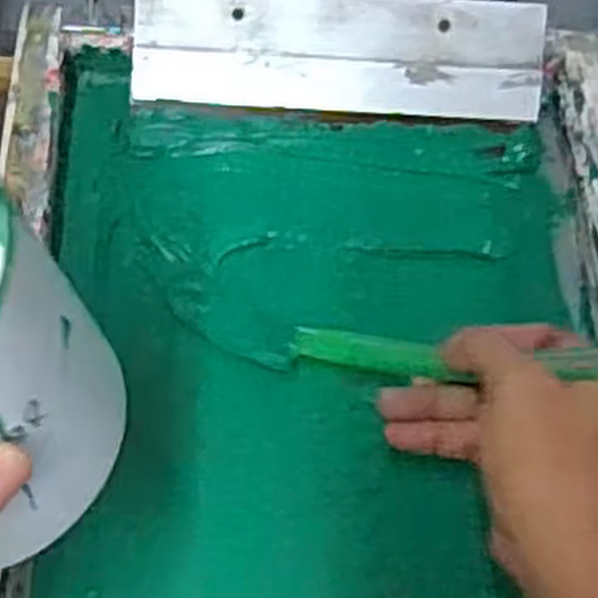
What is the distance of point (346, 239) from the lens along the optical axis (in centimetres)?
58.6

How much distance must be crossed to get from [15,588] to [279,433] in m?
0.147

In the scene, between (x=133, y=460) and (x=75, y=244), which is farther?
(x=75, y=244)

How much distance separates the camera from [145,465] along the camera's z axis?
19.77 inches

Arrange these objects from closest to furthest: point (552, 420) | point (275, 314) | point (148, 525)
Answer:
point (552, 420) < point (148, 525) < point (275, 314)

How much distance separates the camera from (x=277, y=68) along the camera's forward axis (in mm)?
593

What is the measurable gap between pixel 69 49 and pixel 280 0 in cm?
13.4

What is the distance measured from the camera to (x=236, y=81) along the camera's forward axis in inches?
23.32

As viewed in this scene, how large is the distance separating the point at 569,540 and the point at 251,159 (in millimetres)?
303

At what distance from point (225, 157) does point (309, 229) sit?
0.069 meters

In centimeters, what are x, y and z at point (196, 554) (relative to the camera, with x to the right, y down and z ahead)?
(-5.0, 12.3, 48.8)

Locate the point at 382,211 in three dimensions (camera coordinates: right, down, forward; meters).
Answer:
(0.049, -0.052, 0.594)

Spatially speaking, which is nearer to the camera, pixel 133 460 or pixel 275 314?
pixel 133 460

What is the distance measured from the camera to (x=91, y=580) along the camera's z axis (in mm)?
476

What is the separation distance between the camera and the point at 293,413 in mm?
520

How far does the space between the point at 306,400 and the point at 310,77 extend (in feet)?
0.649

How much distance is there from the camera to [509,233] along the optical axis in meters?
0.593

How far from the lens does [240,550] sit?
19.34 inches

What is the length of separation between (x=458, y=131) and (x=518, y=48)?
0.059 m

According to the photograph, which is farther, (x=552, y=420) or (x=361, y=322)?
(x=361, y=322)

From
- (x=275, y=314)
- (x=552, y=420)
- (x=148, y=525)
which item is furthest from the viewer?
(x=275, y=314)

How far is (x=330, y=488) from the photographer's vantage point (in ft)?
1.660

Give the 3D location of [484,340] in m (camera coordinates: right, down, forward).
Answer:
(0.081, 0.018, 0.453)
